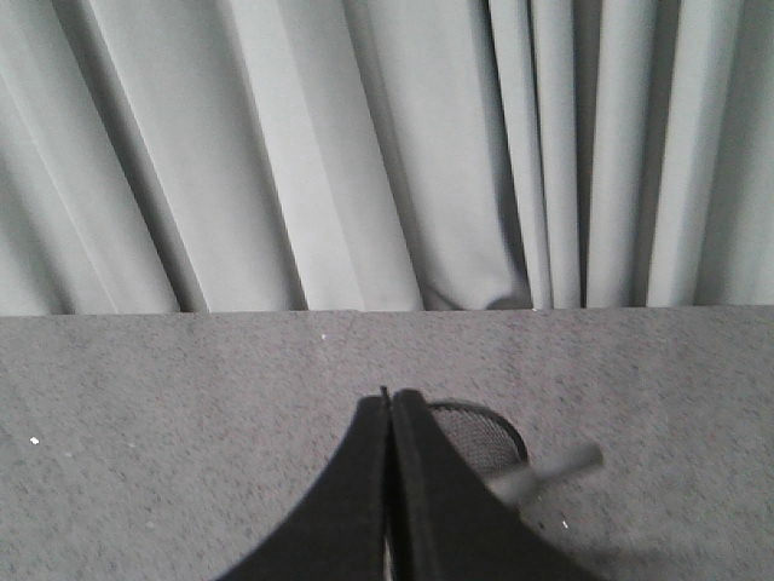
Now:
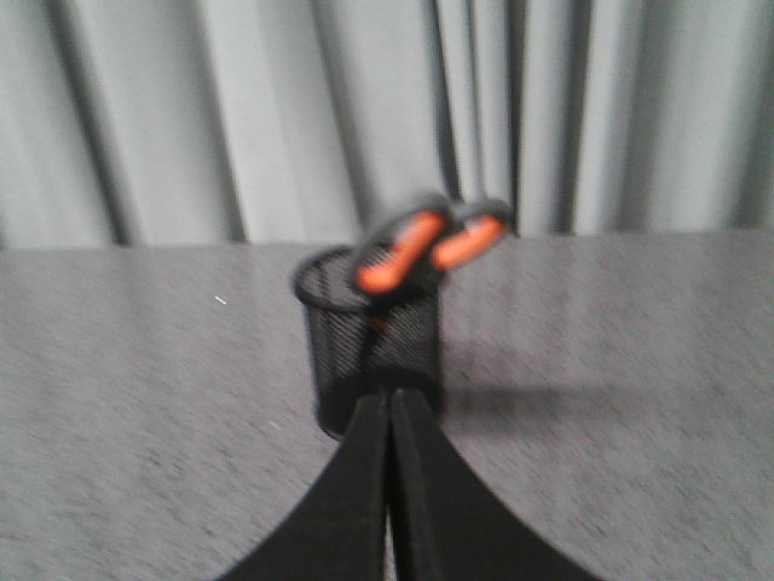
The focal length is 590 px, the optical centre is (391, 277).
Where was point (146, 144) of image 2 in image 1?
[204, 224]
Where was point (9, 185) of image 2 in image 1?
[73, 258]
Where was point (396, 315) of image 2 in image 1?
hidden
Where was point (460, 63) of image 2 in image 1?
[524, 143]
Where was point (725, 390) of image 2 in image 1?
out of view
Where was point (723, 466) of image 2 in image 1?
out of view
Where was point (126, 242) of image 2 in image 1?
[189, 311]
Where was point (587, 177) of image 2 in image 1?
[662, 251]
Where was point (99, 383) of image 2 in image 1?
[176, 518]
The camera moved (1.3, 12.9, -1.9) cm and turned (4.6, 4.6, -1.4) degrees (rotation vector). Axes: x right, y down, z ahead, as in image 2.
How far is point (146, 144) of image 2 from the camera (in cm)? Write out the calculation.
Same point in image 1: (204, 224)
Lens distortion: small
Corrected for the turn = (204, 224) rotated by (-4.6, -4.6, 1.4) degrees = (152, 265)
Parallax in y = 265 - 144 = 121 px
Pixels from centre = 265 - 277 = -12 px
Depth = (focal length * move down - pixels from centre * move ahead) / parallax = (590 * 12.9 - (-12) * (-1.9)) / 121 = (7611 - 22.8) / 121 = 7588.2 / 121 = 62.7 cm
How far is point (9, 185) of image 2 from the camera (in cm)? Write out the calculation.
Same point in image 1: (73, 258)
Lens distortion: small
Corrected for the turn = (73, 258) rotated by (-4.6, -4.6, 1.4) degrees = (9, 297)
Parallax in y = 297 - 185 = 112 px
Pixels from centre = 297 - 277 = 20 px
Depth = (focal length * move down - pixels from centre * move ahead) / parallax = (590 * 12.9 - 20 * (-1.9)) / 112 = (7611 - (-38)) / 112 = 7649 / 112 = 68.3 cm
